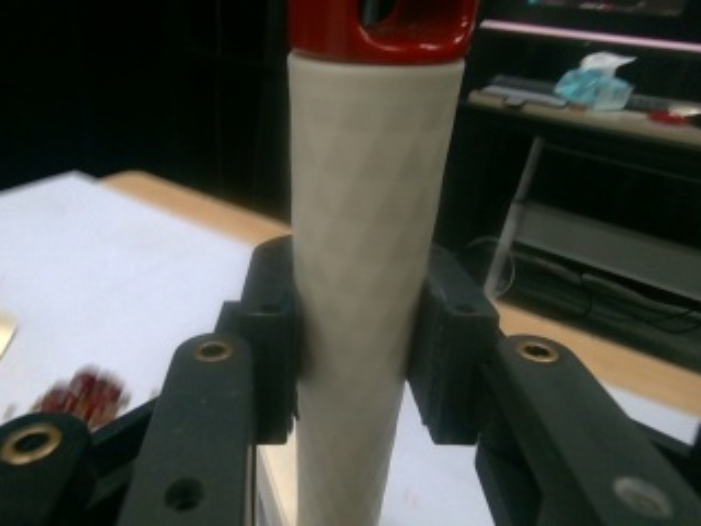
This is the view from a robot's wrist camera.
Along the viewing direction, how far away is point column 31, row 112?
I'd estimate 111 cm.
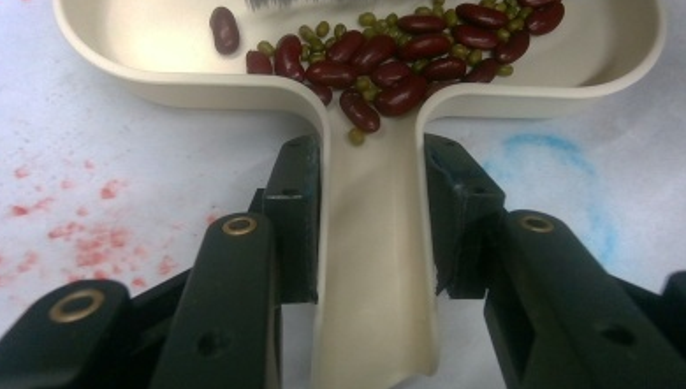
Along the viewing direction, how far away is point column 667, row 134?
I'd estimate 12 cm.
